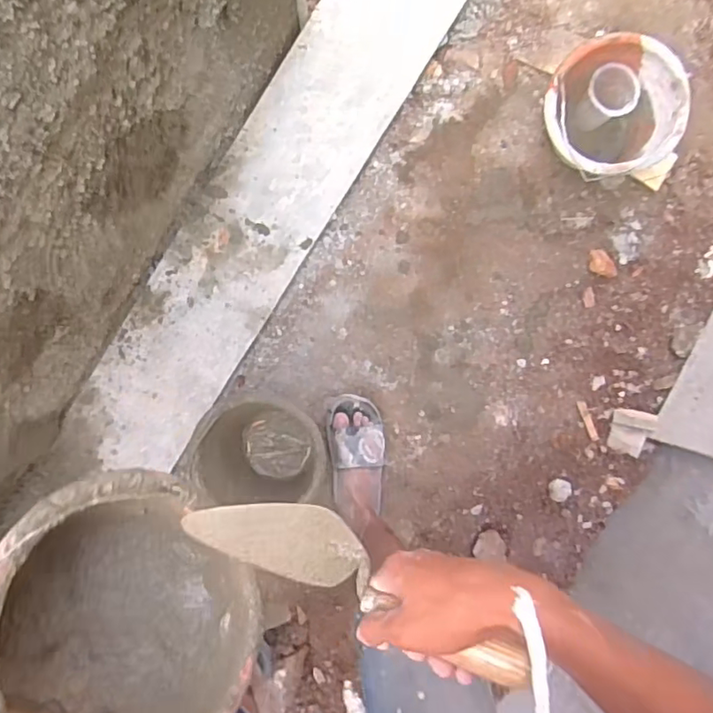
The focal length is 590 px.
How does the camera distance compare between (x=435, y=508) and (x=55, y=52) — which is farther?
(x=435, y=508)

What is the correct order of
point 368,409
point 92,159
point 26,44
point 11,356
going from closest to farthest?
1. point 26,44
2. point 92,159
3. point 11,356
4. point 368,409

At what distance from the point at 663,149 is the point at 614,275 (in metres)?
0.274

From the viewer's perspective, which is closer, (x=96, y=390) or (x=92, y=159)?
(x=92, y=159)

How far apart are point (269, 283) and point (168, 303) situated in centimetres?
21.3

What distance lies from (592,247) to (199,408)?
0.921 metres

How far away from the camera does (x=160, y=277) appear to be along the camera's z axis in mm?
1221

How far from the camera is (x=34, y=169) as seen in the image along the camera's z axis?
63.1cm

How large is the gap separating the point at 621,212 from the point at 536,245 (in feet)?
0.687

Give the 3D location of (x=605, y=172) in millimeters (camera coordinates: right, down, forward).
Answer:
(482, -356, 1148)

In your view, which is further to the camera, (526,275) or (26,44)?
(526,275)

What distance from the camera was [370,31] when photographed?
121.8 cm

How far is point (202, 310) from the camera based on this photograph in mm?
1236

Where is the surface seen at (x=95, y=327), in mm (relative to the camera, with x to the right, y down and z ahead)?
(-493, -54, 1122)

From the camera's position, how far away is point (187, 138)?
1.018 metres

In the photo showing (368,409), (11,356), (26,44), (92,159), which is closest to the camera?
(26,44)

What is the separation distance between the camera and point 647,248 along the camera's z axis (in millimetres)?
1317

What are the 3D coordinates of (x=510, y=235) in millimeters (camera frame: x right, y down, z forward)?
(334, -261, 1280)

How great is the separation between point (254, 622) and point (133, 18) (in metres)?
0.655

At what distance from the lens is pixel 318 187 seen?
1237 mm

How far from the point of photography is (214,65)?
96.7 centimetres

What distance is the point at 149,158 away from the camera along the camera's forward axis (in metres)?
0.900

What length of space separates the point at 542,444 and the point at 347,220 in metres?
0.650
